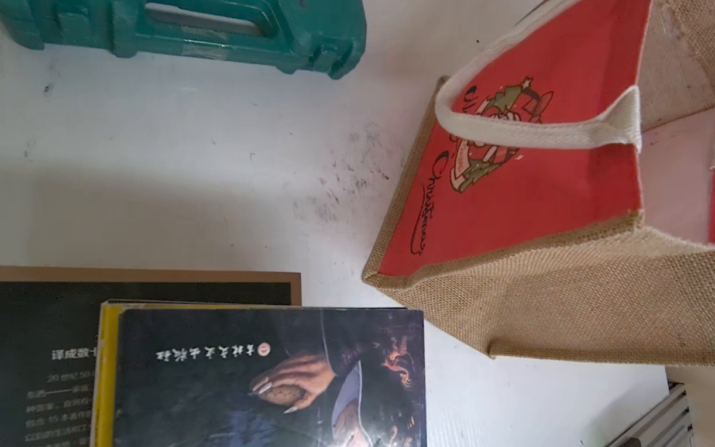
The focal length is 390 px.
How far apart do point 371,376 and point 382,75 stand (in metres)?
0.318

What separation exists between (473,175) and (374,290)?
0.135 metres

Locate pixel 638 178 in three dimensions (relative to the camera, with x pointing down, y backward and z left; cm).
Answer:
(-2.2, -18.8, -14.3)

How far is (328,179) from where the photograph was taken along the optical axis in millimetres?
369

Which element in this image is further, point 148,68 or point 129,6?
point 148,68

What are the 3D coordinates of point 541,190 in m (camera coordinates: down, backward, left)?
(-0.019, -0.239, -0.117)

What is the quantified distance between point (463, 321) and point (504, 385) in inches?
4.87

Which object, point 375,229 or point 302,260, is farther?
point 375,229

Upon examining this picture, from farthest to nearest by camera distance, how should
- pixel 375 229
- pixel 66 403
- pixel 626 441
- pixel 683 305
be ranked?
1. pixel 626 441
2. pixel 375 229
3. pixel 683 305
4. pixel 66 403

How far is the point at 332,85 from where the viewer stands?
392 mm

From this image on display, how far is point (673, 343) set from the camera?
0.768 ft

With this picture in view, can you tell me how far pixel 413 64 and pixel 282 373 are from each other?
37.4cm

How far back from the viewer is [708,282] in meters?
0.191

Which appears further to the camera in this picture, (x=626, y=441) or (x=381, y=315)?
(x=626, y=441)

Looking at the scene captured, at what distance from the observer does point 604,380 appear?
0.519m

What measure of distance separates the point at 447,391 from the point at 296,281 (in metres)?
0.233

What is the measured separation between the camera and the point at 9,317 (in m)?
0.173

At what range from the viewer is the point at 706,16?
1.063 ft

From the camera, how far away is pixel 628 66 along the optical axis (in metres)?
0.217

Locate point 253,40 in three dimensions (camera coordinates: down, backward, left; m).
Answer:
(-0.126, -0.321, 0.075)

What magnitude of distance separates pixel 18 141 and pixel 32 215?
0.044m

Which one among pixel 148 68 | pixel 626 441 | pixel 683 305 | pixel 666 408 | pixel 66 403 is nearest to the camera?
pixel 66 403

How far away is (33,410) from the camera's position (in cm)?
16.9
